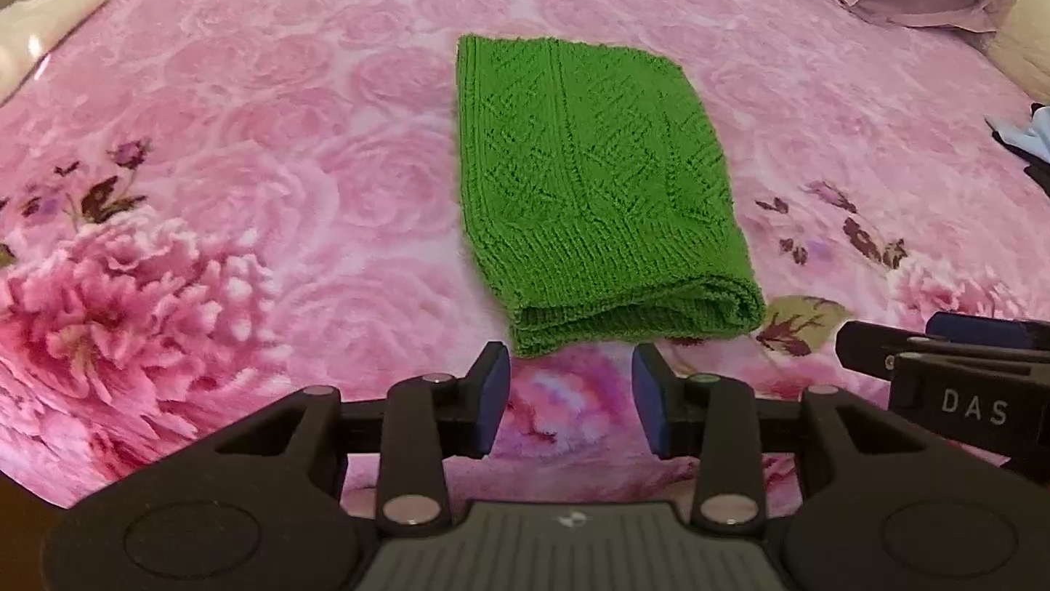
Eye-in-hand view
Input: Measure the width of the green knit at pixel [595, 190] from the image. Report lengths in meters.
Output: That'd be about 0.177 m.
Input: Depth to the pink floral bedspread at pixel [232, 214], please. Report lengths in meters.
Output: 0.323 m.
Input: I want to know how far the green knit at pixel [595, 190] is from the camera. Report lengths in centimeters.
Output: I'd say 31.8 cm.
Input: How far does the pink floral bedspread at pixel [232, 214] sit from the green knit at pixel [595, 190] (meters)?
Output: They're about 0.248 m apart.
